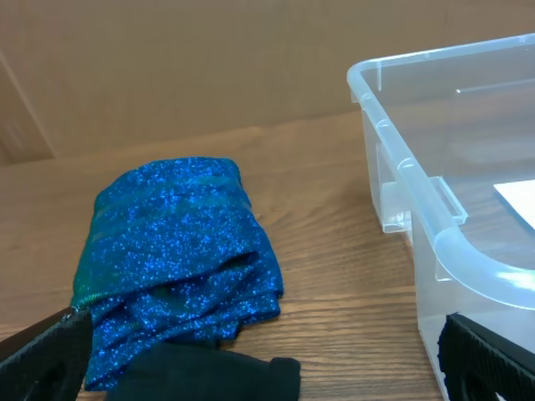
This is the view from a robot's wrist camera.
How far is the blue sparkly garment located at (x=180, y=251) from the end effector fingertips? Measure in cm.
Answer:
19.8 cm
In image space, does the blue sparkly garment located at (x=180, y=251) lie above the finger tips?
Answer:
yes
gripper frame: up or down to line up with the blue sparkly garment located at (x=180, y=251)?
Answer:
down
